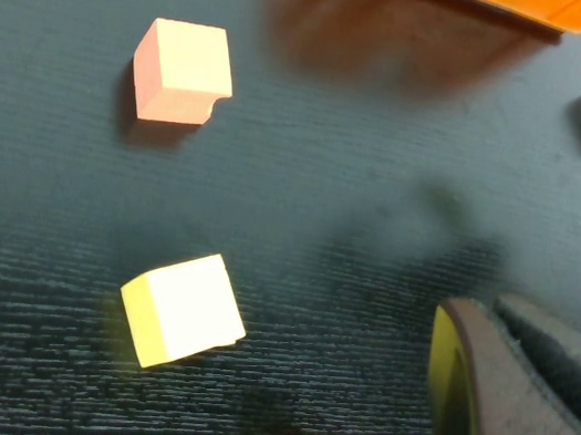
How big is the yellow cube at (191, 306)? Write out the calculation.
Physical span ≈ 4.8 cm
Endpoints: (129, 324), (234, 295)
Span in pixels = √((234 - 129)² + (324 - 295)²) = 109 px
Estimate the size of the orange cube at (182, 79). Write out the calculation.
Physical span ≈ 5.1 cm
Endpoints: (178, 121), (188, 22)
Span in pixels = √((188 - 178)² + (121 - 22)²) = 100 px
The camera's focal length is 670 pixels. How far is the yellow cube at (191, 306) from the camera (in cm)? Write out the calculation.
Depth = focal length × physical span / span in pixels = 670 × 4.8 / 109 = 29.5 cm
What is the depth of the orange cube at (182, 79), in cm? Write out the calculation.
Depth = focal length × physical span / span in pixels = 670 × 5.1 / 100 = 34.2 cm
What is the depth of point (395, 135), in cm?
42.1
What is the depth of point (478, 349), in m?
0.092
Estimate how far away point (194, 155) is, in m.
0.350
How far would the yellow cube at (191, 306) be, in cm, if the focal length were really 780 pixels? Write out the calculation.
Depth = focal length × physical span / span in pixels = 780 × 4.8 / 109 = 34.3 cm
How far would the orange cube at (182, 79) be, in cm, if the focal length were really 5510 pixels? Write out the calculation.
Depth = focal length × physical span / span in pixels = 5510 × 5.1 / 100 = 281.0 cm
